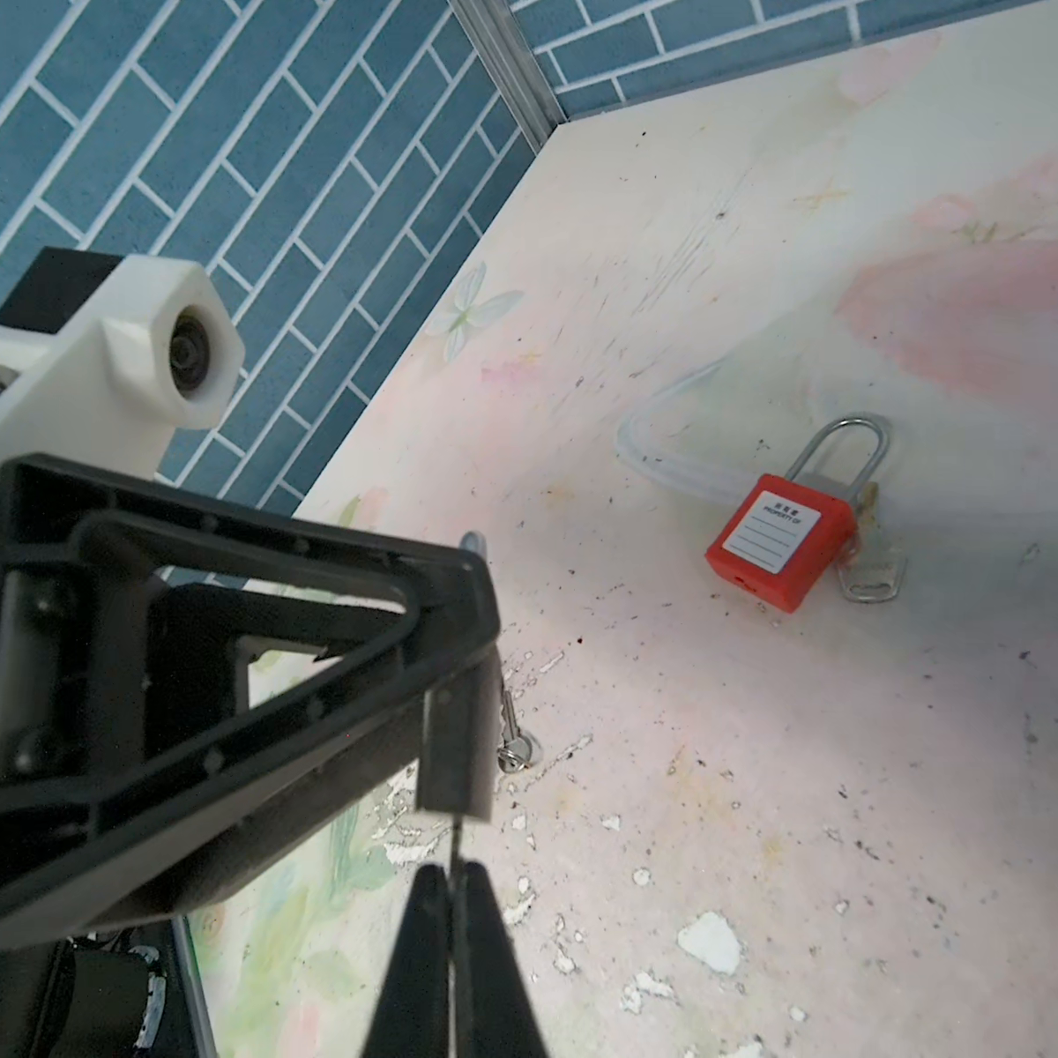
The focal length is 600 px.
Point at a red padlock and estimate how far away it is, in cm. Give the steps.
Location: (791, 526)
Endpoints: (747, 590), (873, 415)
Apparent size = √((873 − 747)² + (590 − 415)²) = 216 px
Physical size ≈ 9.6 cm
Distance = focal length × physical size ÷ apparent size = 600 × 9.6 ÷ 216 = 26.7 cm
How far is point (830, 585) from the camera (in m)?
0.251
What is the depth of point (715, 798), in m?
0.244
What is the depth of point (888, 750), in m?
0.215
